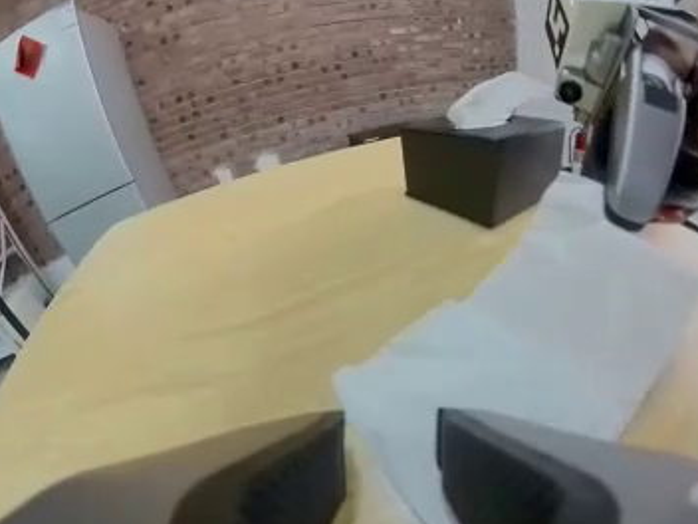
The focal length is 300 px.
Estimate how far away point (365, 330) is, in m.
0.164
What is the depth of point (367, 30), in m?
1.569
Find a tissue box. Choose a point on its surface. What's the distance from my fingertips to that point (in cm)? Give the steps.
Where the fingertips would meet: pixel (408, 402), depth ~ 11.0 cm
Tissue box: pixel (482, 167), depth ~ 20.8 cm
Ahead = object depth - fingertip depth = 20.8 - 11.0 = 9.8 cm
Right of the fingertips ~ 6.2 cm
Down from the fingertips ~ -12.4 cm
Total distance = sqrt(ahead**2 + right**2 + down**2) = sqrt(9.8**2 + 6.2**2 + (-12.4)**2) = 17.0 cm
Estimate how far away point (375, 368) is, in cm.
14.1
